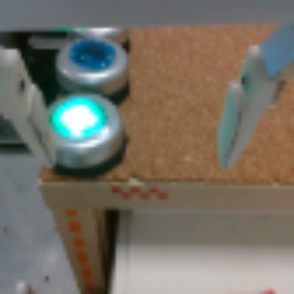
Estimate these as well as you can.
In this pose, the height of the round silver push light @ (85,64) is 4.7 cm.
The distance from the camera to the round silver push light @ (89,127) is 29.2 cm.
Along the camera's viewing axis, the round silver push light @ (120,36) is 39.6 cm out.
